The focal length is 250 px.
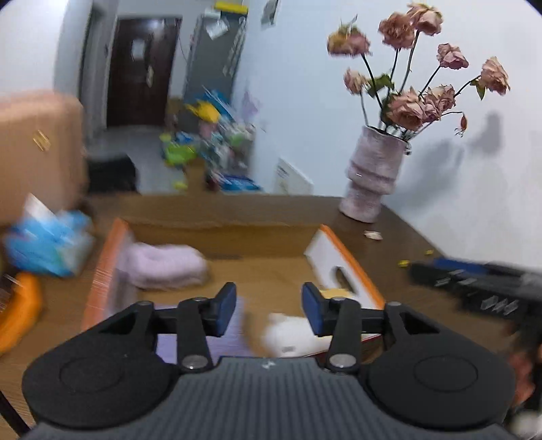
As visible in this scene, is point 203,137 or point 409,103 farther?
point 203,137

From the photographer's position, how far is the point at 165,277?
0.305 m

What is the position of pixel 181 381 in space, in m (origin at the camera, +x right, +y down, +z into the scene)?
(-0.022, 0.038, 0.051)

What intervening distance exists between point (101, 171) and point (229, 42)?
2.287 metres

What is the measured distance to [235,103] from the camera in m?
2.476

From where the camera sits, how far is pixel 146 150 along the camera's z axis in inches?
117.46

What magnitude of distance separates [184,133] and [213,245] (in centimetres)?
273.8

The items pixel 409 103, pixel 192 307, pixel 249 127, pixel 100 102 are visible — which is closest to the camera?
pixel 192 307

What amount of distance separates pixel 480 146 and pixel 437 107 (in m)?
0.217

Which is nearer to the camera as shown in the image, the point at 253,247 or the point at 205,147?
the point at 253,247

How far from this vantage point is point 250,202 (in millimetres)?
599

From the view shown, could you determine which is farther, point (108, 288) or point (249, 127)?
point (249, 127)

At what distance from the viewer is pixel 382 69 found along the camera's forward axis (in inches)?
29.22

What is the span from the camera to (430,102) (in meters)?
0.400

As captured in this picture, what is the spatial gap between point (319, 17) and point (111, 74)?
3894mm

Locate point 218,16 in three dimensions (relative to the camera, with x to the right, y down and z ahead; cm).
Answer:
(-56.6, -230.4, 203.3)

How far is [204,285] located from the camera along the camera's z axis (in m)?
0.346

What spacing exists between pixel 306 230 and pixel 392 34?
15.49 inches

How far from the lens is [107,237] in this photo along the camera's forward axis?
0.382m

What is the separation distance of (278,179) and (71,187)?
129.4 cm

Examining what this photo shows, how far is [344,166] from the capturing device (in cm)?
103.8

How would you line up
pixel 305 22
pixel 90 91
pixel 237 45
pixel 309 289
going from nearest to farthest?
1. pixel 309 289
2. pixel 305 22
3. pixel 237 45
4. pixel 90 91

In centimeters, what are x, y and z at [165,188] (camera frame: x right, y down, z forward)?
(-96.4, -34.6, 219.0)
